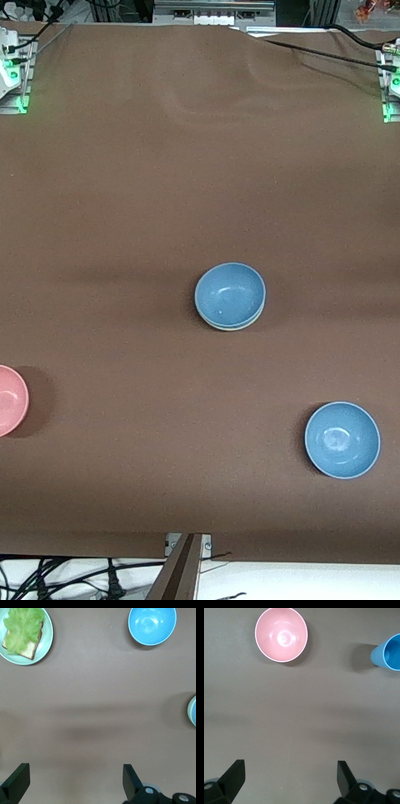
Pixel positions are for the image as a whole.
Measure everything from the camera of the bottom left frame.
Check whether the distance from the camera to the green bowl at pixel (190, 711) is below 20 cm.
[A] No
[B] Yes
[A]
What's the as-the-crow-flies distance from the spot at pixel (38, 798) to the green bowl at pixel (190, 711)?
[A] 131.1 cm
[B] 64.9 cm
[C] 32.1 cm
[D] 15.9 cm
[B]
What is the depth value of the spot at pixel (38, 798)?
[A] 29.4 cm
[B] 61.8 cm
[B]
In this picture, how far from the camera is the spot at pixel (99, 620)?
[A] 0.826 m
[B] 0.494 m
[B]
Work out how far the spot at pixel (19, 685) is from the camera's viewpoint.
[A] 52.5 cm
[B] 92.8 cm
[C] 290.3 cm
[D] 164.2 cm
[A]
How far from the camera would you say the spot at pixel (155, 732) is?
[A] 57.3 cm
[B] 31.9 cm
[A]
